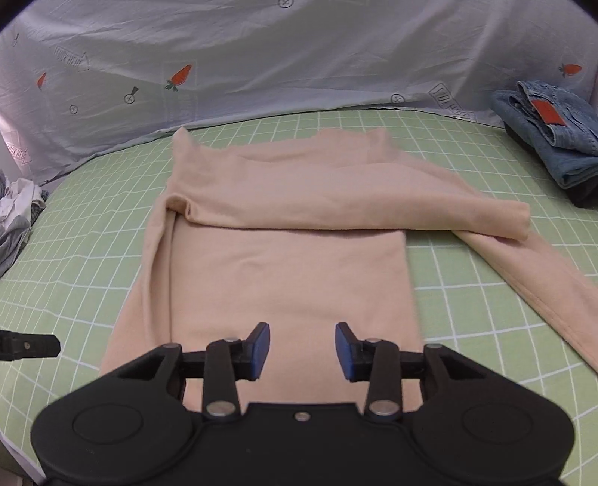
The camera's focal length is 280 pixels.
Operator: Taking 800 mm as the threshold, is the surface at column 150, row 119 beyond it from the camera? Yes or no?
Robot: No.
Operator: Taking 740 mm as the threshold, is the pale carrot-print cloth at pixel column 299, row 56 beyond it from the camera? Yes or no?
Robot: No.
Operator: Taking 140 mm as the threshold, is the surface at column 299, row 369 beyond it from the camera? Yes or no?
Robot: Yes.
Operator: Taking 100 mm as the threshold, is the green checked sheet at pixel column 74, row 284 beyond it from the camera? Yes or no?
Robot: Yes.
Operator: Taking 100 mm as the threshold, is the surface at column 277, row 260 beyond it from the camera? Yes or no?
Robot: Yes.
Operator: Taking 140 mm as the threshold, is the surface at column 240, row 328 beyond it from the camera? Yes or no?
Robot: Yes.
